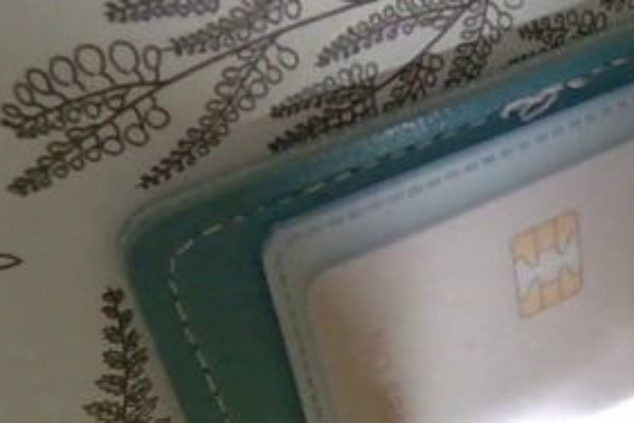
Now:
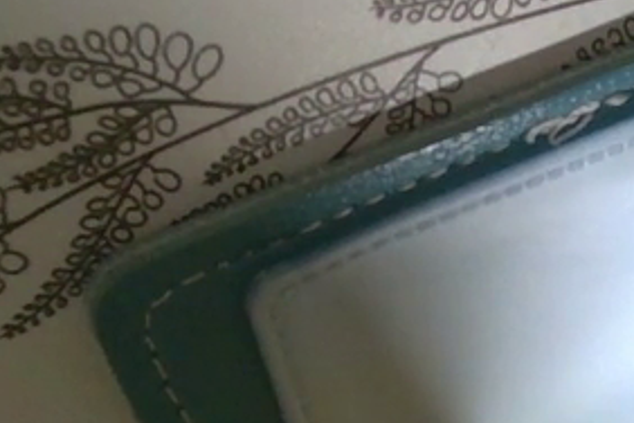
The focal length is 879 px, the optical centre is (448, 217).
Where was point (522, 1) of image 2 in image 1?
out of view
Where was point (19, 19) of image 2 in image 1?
out of view
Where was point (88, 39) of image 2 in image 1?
out of view
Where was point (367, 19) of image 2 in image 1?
out of view
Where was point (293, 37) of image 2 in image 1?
out of view
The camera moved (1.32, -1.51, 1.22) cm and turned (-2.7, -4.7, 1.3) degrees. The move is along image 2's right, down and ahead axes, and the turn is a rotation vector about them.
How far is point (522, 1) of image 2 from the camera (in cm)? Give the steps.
In image 1: out of view, so can't triangulate
Depth ≈ 7.5 cm
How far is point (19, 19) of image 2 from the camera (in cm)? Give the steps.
In image 1: out of view, so can't triangulate
Depth ≈ 5.8 cm
